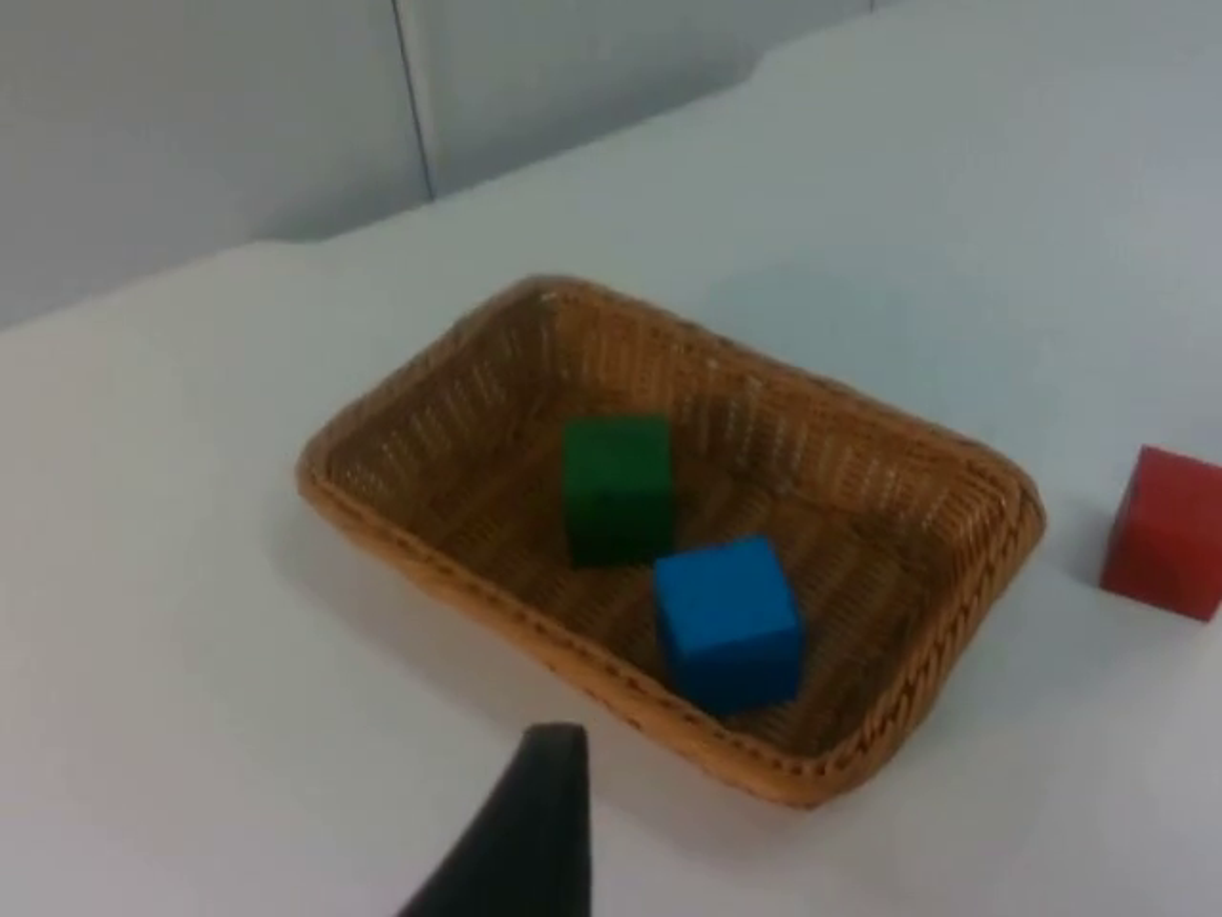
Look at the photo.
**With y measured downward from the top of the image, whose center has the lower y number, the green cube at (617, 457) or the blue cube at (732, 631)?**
the green cube

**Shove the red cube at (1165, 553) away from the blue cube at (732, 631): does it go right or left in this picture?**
right

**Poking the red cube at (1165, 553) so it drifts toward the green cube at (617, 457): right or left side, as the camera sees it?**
right

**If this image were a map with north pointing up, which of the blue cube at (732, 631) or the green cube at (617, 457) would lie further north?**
the green cube

